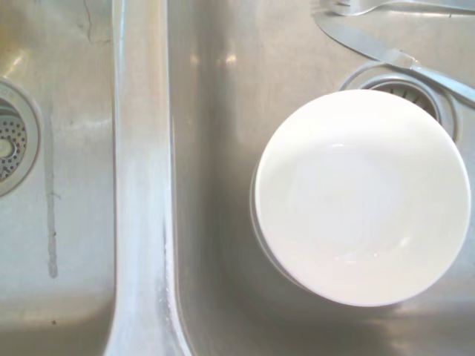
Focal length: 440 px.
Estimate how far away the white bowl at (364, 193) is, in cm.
30.5
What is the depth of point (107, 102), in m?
0.41
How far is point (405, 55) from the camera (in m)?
0.42
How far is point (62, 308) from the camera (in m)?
0.41
